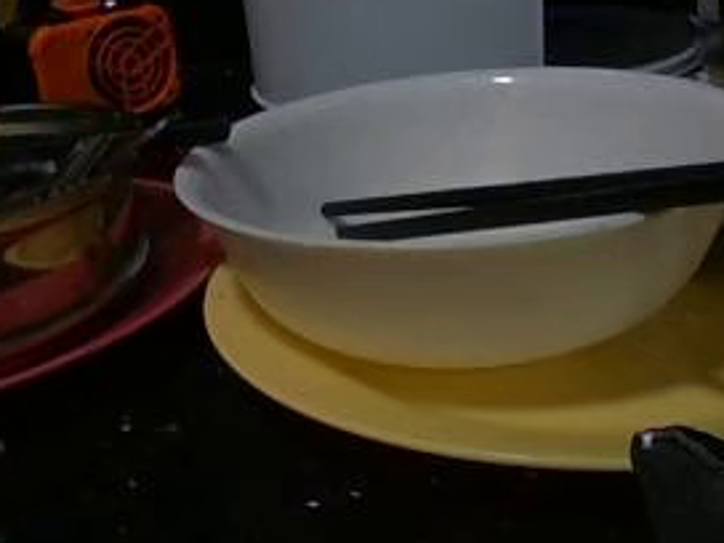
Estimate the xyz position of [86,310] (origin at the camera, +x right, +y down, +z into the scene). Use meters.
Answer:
(-0.082, 0.011, 0.314)

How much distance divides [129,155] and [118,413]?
0.085 m

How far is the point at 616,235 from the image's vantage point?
0.239 m

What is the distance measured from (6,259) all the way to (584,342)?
15.7 centimetres

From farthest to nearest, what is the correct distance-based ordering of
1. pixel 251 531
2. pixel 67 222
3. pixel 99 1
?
1. pixel 99 1
2. pixel 67 222
3. pixel 251 531

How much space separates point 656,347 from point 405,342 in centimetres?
6.7

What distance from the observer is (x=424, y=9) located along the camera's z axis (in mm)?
485

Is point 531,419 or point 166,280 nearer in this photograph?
point 531,419

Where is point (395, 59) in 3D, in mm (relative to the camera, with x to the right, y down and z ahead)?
(15, -97, 497)

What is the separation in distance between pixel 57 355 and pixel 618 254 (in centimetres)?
16.0

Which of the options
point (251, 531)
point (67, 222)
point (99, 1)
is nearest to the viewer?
point (251, 531)

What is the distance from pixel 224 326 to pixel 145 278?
0.237ft

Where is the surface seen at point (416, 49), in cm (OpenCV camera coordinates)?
(2.4, -10.0, 49.2)

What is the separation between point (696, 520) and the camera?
0.318 feet

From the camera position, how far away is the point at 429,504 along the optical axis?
233 millimetres

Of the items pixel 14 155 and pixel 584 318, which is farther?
pixel 14 155

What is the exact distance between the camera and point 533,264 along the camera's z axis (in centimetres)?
23.9

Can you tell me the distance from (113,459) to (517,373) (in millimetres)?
103

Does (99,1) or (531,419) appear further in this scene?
(99,1)

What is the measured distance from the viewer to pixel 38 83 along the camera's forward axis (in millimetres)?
590

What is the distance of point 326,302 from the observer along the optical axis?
260mm

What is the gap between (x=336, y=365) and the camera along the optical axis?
0.274 meters

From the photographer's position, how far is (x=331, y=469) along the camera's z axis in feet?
0.812
